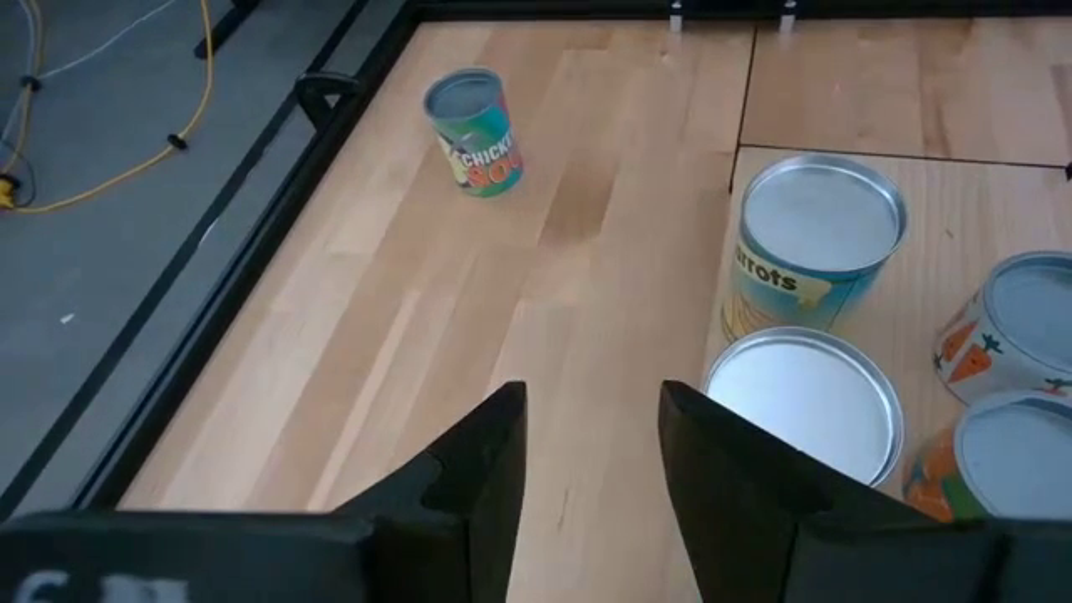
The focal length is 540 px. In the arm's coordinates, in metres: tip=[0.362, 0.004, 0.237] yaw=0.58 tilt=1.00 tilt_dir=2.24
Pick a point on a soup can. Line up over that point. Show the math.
Soup can: pixel (824, 215)
Going straight down, the gripper lands at: (622, 598)
Offset right in the image ≈ 0.107 m
Offset up in the image ≈ 0.131 m
Image right, in the arm's axes = (cos(yaw), sin(yaw)) = (cos(0.58), sin(0.58)) = (0.836, 0.548)
Image up, in the arm's axes = (-sin(yaw), cos(yaw)) = (-0.548, 0.836)
Move = offset right · image right + offset up · image up = 0.107 · (0.836, 0.548) + 0.131 · (-0.548, 0.836) = (0.018, 0.168) m
New position = tip + move = (0.362, 0.004) + (0.018, 0.168) = (0.380, 0.172) m
Distance to move = √(0.018² + 0.168²) = 0.169 m
Lined up to begin with (within 0.02 m)? 0.169 ≥ 0.02, so no
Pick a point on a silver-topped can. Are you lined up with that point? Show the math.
Silver-topped can: pixel (791, 377)
Going straight down, the gripper lands at: (622, 598)
Offset right in the image ≈ 0.073 m
Offset up in the image ≈ 0.053 m
Image right, in the arm's axes = (cos(yaw), sin(yaw)) = (cos(0.58), sin(0.58)) = (0.836, 0.548)
Image up, in the arm's axes = (-sin(yaw), cos(yaw)) = (-0.548, 0.836)
Move = offset right · image right + offset up · image up = 0.073 · (0.836, 0.548) + 0.053 · (-0.548, 0.836) = (0.032, 0.084) m
New position = tip + move = (0.362, 0.004) + (0.032, 0.084) = (0.394, 0.088) m
Distance to move = √(0.032² + 0.084²) = 0.090 m
Lined up (within 0.02 m)? 0.090 ≥ 0.02, so no
